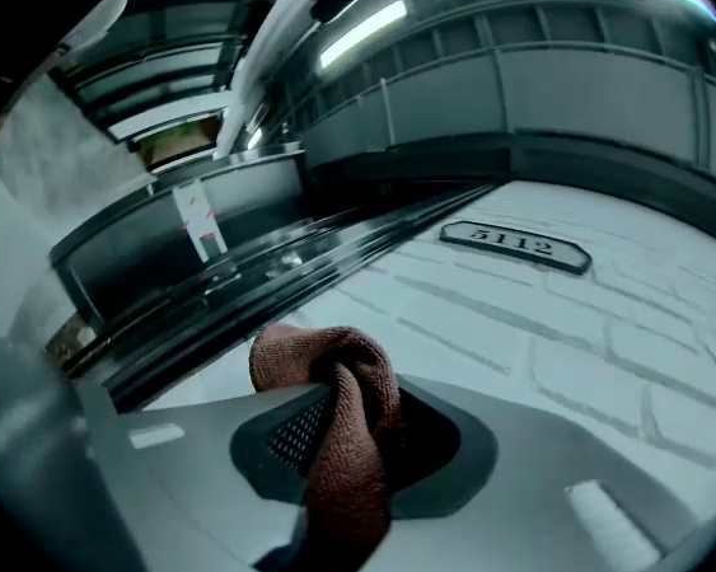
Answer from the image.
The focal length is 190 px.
<question>How far is the number plate near (x=518, y=247) from me, looking through this camera, in inches? Round it. Answer in a sentence.</question>
<answer>The scene depth at the number plate near (x=518, y=247) is 10 in.</answer>
<question>Determine whether the surface at (x=487, y=379) or the surface at (x=227, y=306) is closer to the camera. Answer in a sentence.</question>
<answer>Comparing how far the surface at (x=487, y=379) and the surface at (x=227, y=306) are from the camera, the nearer is the surface at (x=487, y=379).</answer>
<question>What's the distance from my viewpoint to the surface at (x=213, y=155), in inches? Round it. Answer in a sentence.</question>
<answer>The distance between the lens and the surface at (x=213, y=155) is 183 in.</answer>
<question>Do you think the surface at (x=450, y=235) or the surface at (x=303, y=159) is closer to the camera? Answer in a sentence.</question>
<answer>Of the surface at (x=450, y=235) and the surface at (x=303, y=159), the camera is closer to the surface at (x=450, y=235).</answer>
<question>What's the range from the camera to the surface at (x=398, y=261), in inches? Round it. Answer in a sentence.</question>
<answer>In this image, the depth of the surface at (x=398, y=261) is roughly 11 in.</answer>
<question>Find the depth of the surface at (x=393, y=418). Measure in inches. Round it. Answer in a sentence.</question>
<answer>The range from the camera to the surface at (x=393, y=418) is 3 in.</answer>
<question>How far apart are the number plate near (x=518, y=247) and the surface at (x=450, y=235) in real space, point to point, in inches? Round it. Answer in a sentence.</question>
<answer>The real-world distance between the number plate near (x=518, y=247) and the surface at (x=450, y=235) is approximately 5 in.</answer>
